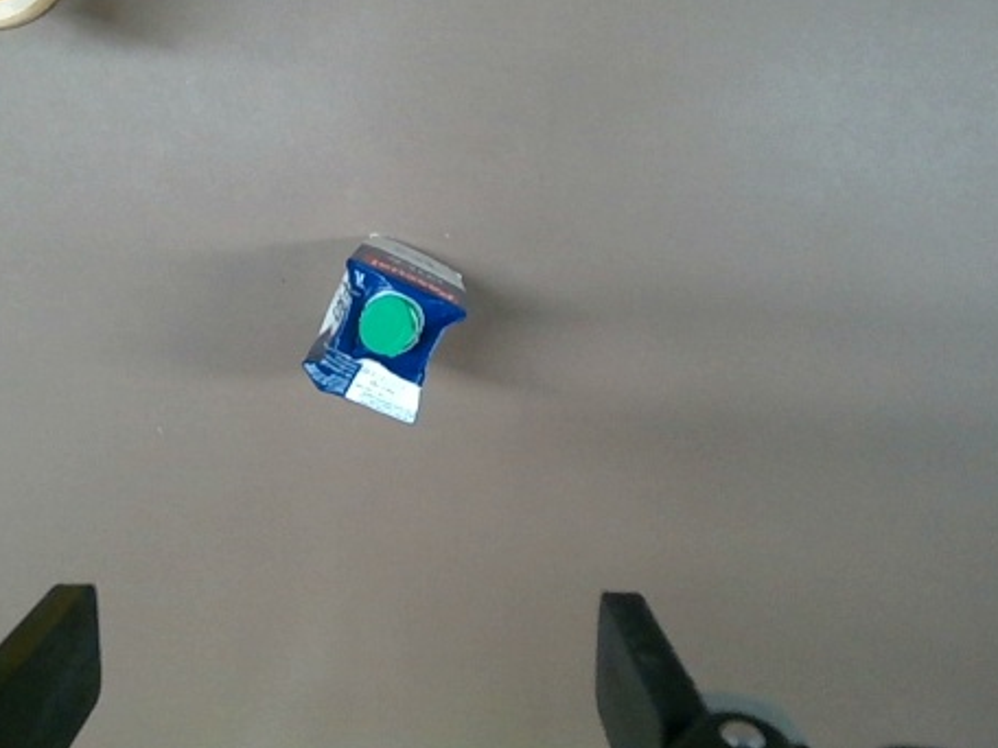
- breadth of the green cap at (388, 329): 3 cm
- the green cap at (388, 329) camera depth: 44 cm
